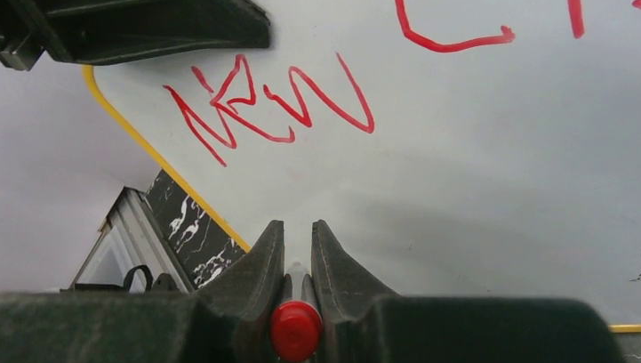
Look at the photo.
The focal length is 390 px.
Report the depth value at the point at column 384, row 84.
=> I'd estimate 6.4 inches.
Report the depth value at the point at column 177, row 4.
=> I'd estimate 5.7 inches.
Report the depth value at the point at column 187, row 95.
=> I'd estimate 7.6 inches.
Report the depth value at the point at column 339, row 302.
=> I'd estimate 2.9 inches.
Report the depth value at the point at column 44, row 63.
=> I'd estimate 20.2 inches.
